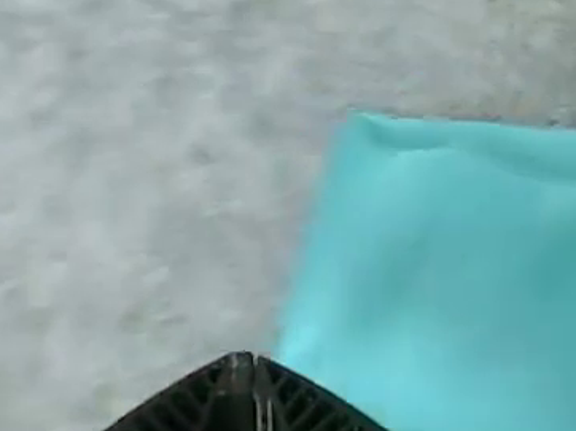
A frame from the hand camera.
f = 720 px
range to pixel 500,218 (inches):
6.9
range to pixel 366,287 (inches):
7.3
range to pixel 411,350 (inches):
6.9
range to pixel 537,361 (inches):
6.8
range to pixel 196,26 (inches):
7.2
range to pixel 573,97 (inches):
7.5
